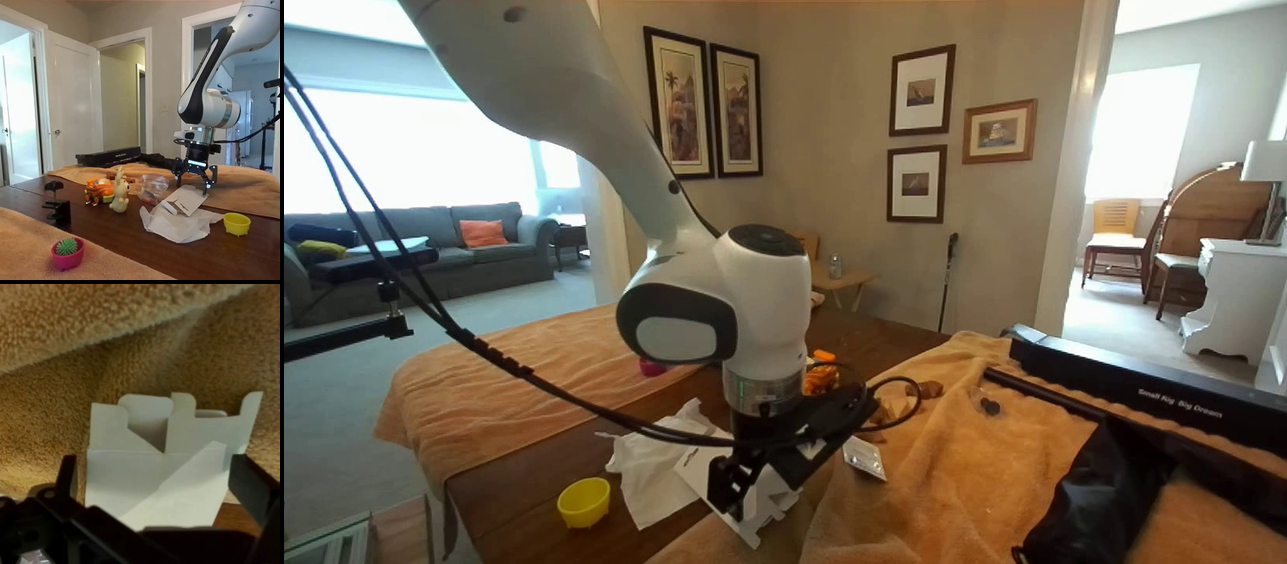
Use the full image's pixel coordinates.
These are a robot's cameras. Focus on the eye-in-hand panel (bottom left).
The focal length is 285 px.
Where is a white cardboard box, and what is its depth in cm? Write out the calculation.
Position in the image: (122, 478)
Endpoints: (86, 462), (230, 460)
Size in the image = √((230 - 86)² + (462 - 460)²) = 144 px
Real size ≈ 7.9 cm
Distance from the camera = focal length · real size / size in the image = 285 · 7.9 / 144 = 15.6 cm
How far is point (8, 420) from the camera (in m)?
0.178
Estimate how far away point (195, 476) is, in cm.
15.9
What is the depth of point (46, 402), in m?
0.169
